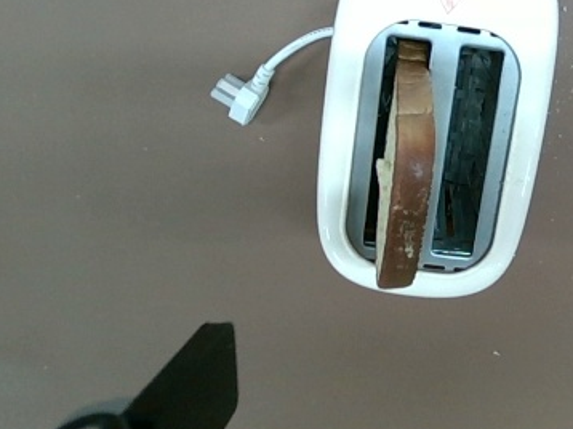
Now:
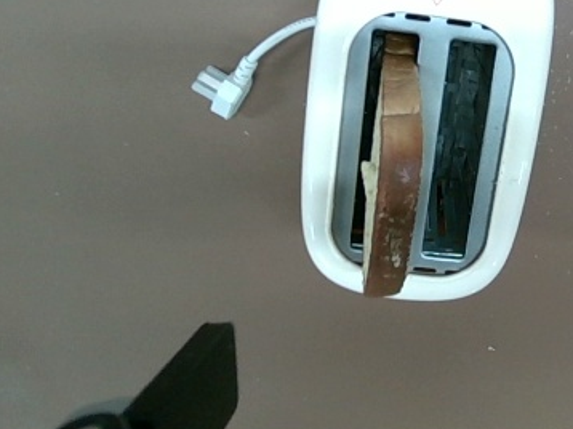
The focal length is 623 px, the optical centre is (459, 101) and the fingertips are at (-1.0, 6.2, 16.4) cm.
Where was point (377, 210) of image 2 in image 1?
[391, 203]
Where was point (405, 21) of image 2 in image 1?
[418, 28]
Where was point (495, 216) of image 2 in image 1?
[501, 218]
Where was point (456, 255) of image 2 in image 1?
[464, 253]
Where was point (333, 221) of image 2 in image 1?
[347, 223]
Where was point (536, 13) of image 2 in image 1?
[542, 25]
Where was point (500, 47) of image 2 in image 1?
[507, 53]
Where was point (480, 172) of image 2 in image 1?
[488, 173]
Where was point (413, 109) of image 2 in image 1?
[426, 109]
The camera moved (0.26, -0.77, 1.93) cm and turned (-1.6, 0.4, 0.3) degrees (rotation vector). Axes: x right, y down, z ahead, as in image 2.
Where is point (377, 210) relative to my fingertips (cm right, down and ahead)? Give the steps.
Same point in image 1: (391, 203)
Lens distortion: small
With the camera's turn undone = (391, 203) rotated by (1.6, -0.4, -0.3) degrees = (387, 186)
Parallax in y = 186 - 210 = -24 px
Pixels from centre = 186 - 101 = 85 px
Depth = (focal length * move down - pixels from centre * move ahead) / parallax = (623 * (-0.77) - 85 * 1.93) / (-24) = (-479.71 - 164.05) / (-24) = -643.76 / (-24) = 26.8 cm
Right of the camera = (x - centre x) * depth / focal length = (377 - 459) * 26.8 / 623 = -3.5 cm
Down from the camera = (y - centre y) * depth / focal length = (210 - 101) * 26.8 / 623 = 4.7 cm
Offset = (right, down, depth) - fingertips = (-3.5, 4.7, 26.8) - (-1.0, 6.2, 16.4) = (-2.5, -1.5, 10.4) cm
Would the fingertips close on that exact spot? no
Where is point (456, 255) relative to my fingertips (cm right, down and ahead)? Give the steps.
Same point in image 1: (464, 253)
Lens distortion: small
With the camera's turn undone = (464, 253) rotated by (1.6, -0.4, -0.3) degrees = (460, 235)
Parallax in y = 235 - 255 = -20 px
Pixels from centre = 235 - 101 = 134 px
Depth = (focal length * move down - pixels from centre * move ahead) / parallax = (623 * (-0.77) - 134 * 1.93) / (-20) = (-479.71 - 258.62) / (-20) = -738.33 / (-20) = 36.9 cm
Right of the camera = (x - centre x) * depth / focal length = (456 - 459) * 36.9 / 623 = -0.2 cm
Down from the camera = (y - centre y) * depth / focal length = (255 - 101) * 36.9 / 623 = 9.1 cm
Offset = (right, down, depth) - fingertips = (-0.2, 9.1, 36.9) - (-1.0, 6.2, 16.4) = (0.8, 2.9, 20.5) cm
Would the fingertips close on that exact spot? no
